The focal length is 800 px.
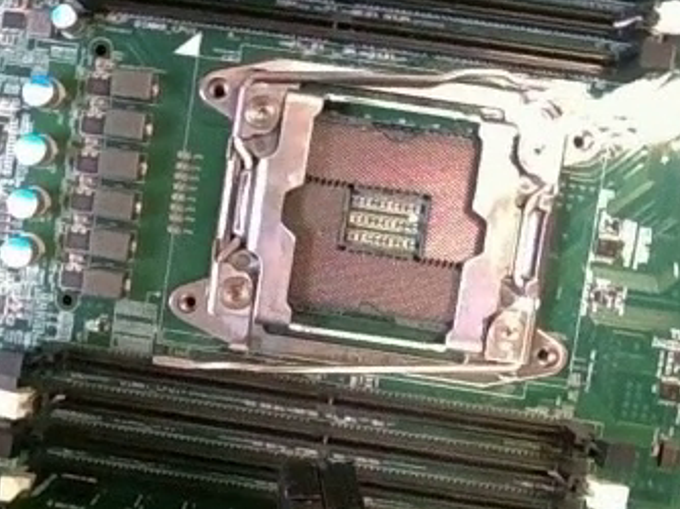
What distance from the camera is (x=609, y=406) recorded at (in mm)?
214

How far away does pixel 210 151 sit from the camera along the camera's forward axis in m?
0.207

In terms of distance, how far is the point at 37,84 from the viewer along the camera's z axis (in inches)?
7.71

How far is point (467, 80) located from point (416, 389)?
8.0 cm

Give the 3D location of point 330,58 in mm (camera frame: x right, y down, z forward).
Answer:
(-3, -51, 207)

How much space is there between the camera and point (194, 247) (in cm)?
20.8

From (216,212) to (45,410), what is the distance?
0.067 metres

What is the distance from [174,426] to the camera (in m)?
0.207

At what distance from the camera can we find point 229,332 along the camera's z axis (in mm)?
207

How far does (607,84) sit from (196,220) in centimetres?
11.0

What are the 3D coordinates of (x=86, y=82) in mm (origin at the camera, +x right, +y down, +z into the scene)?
(-66, -45, 205)

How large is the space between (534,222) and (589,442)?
55 millimetres

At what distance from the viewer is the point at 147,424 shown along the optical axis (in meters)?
0.208

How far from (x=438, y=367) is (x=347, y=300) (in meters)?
0.029

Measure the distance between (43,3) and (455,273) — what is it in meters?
0.128

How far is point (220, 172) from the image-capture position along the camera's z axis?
0.207 metres

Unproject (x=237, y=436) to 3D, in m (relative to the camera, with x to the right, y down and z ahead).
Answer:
(-0.027, 0.048, 0.208)

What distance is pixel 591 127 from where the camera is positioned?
20.9cm
